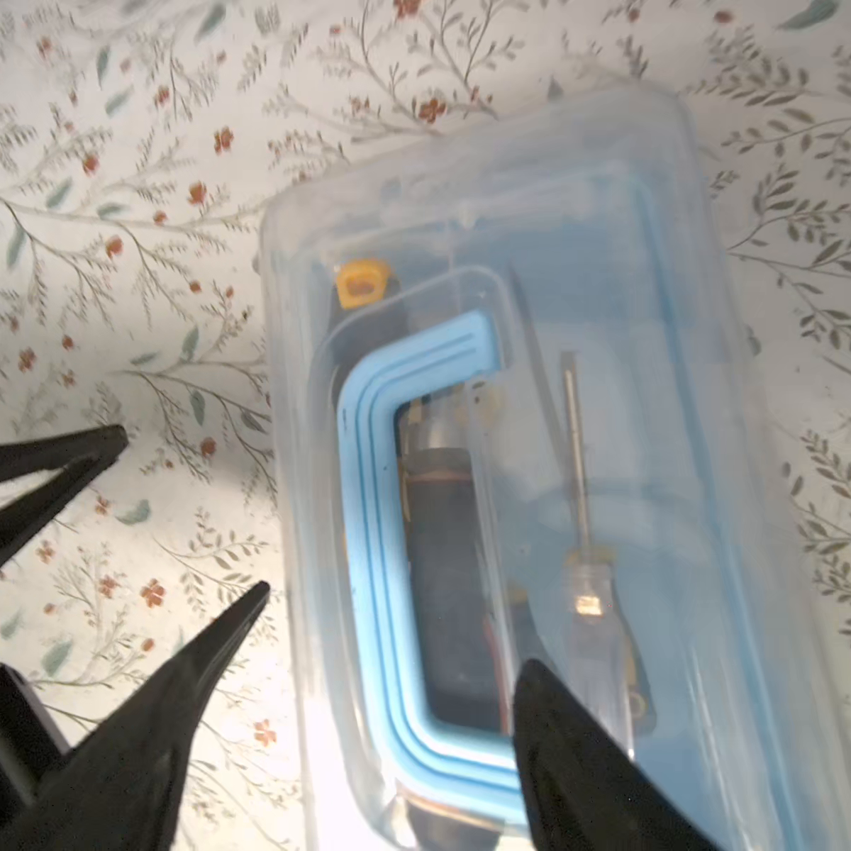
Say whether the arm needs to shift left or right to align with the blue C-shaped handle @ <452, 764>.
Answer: right
